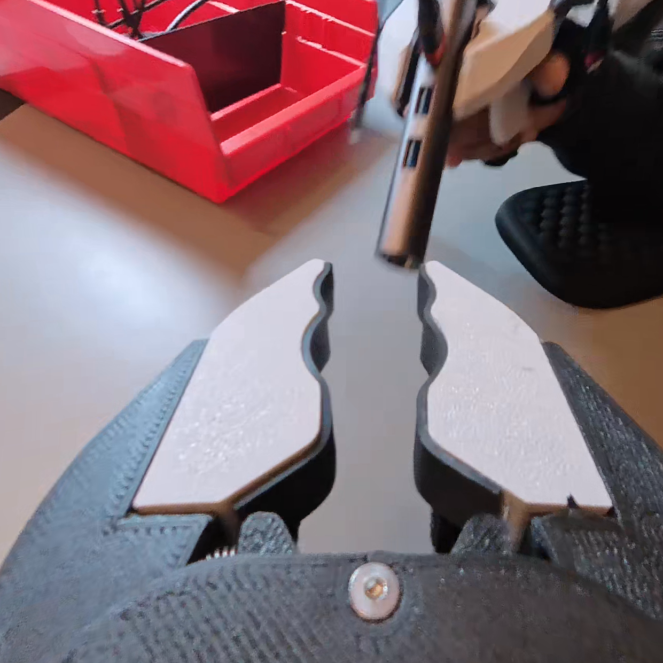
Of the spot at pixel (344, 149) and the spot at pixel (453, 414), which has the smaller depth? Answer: the spot at pixel (453, 414)
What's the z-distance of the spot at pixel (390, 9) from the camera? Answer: 18.4 centimeters
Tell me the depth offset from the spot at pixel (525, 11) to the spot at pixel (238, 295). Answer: 12.9 centimeters
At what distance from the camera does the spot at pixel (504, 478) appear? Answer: 6.6 centimeters
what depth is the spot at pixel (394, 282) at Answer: 29.6 centimeters
